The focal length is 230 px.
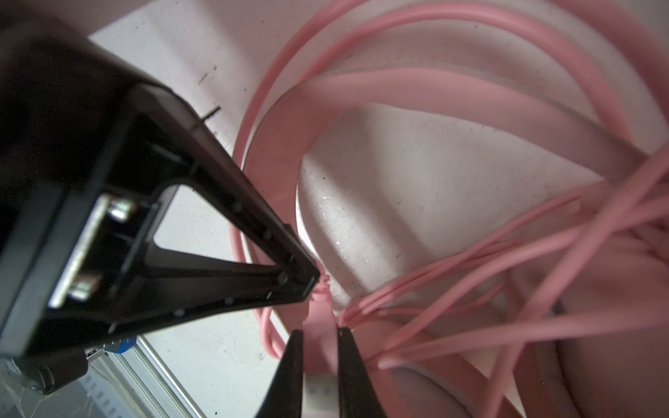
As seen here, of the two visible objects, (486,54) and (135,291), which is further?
(486,54)

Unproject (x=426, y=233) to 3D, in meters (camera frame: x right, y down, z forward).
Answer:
(0.062, 0.014, 0.137)

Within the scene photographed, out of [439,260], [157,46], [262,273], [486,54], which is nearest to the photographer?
[262,273]

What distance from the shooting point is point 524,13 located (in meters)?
0.107

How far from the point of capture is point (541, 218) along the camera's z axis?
119 millimetres

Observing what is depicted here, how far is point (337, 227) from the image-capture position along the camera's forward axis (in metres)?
0.151

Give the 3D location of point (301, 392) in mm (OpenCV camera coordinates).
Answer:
(-5, 47, 64)

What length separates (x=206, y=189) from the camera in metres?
0.062

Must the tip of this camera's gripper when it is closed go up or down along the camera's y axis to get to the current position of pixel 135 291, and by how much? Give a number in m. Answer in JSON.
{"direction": "up", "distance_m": 0.028}

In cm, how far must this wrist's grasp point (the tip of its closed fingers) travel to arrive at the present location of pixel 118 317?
6.6

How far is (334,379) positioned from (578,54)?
0.163m

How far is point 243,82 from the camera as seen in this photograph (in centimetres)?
15.0

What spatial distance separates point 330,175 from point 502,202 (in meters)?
0.094

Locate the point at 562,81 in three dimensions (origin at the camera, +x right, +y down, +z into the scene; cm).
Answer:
(11.1, -5.4, 10.7)

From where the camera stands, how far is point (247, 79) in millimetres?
149

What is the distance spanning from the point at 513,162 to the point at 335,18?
0.117m

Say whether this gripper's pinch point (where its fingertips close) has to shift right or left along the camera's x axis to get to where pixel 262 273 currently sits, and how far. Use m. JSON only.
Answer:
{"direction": "left", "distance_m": 0.022}

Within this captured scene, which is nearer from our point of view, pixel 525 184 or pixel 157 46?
pixel 525 184

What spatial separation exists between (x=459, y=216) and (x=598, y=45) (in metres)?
0.088

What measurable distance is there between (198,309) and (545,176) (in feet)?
0.533

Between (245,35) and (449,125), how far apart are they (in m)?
0.130

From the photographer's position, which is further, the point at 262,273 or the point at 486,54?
the point at 486,54

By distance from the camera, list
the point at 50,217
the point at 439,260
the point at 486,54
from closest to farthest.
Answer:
the point at 50,217
the point at 486,54
the point at 439,260

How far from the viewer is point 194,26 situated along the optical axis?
0.152m

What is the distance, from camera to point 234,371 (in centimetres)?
20.2

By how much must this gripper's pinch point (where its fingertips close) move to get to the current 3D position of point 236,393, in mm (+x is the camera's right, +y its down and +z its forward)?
(-74, 103, 113)

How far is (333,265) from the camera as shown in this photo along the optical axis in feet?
0.515
